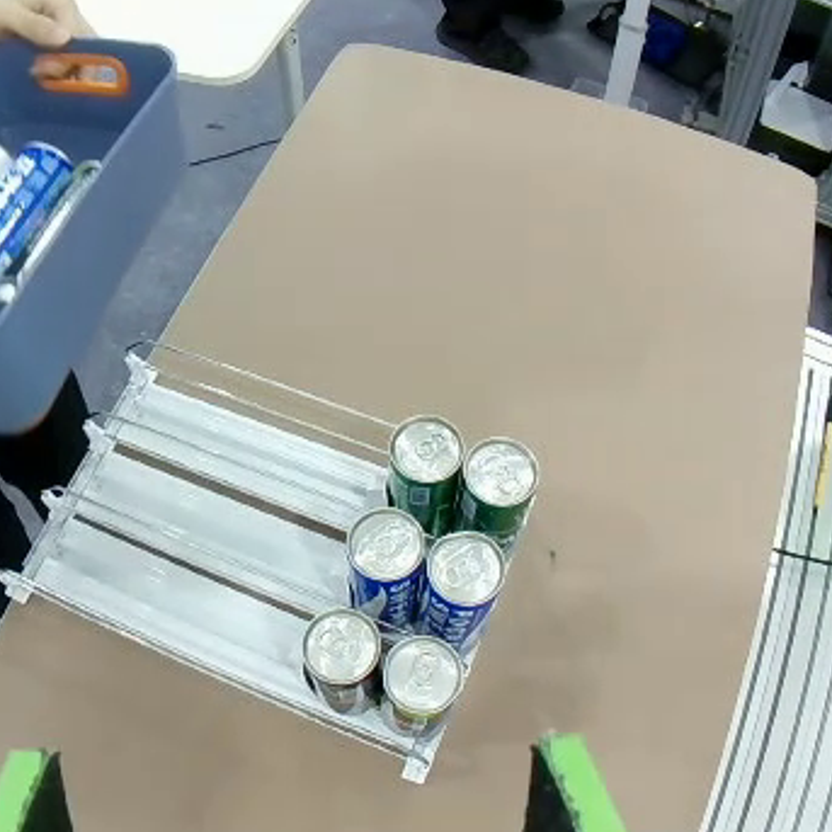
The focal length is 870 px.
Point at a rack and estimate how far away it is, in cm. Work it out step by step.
Position in the image: (217, 493)
Endpoints: (214, 675), (338, 406)
Size in pixels = √((338 - 214)² + (675 - 406)²) = 296 px
Real size ≈ 26.0 cm
Distance = focal length × real size / size in pixels = 870 × 26.0 / 296 = 76.4 cm
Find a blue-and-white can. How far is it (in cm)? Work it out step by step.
Position in the image: (466, 566)
Endpoints: (426, 591), (499, 595)
Size in pixels = √((499 - 426)² + (595 - 591)²) = 73 px
Real size ≈ 4.8 cm
Distance = focal length × real size / size in pixels = 870 × 4.8 / 73 = 57.2 cm
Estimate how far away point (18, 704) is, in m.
0.684
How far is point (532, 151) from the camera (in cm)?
89.4
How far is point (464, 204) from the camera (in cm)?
86.6
